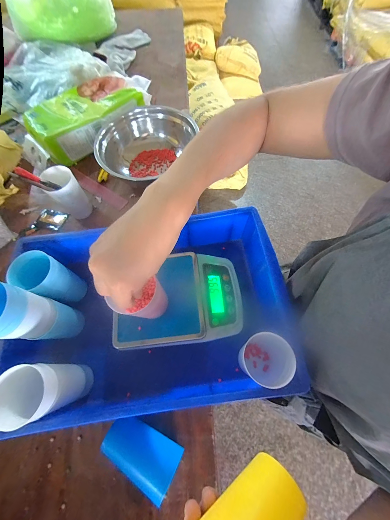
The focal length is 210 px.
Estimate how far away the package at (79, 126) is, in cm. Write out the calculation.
Endpoints: (41, 147), (136, 88)
True size ≈ 30.9 cm
Apparent size = √((136 - 41)² + (147 - 88)²) = 112 px
Distance = focal length × true size / apparent size = 210 × 30.9 / 112 = 57.9 cm
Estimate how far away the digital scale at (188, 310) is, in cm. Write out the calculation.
Endpoints: (112, 314), (243, 314)
True size ≈ 22.6 cm
Apparent size = 243 - 112 = 131 px
Distance = focal length × true size / apparent size = 210 × 22.6 / 131 = 36.2 cm
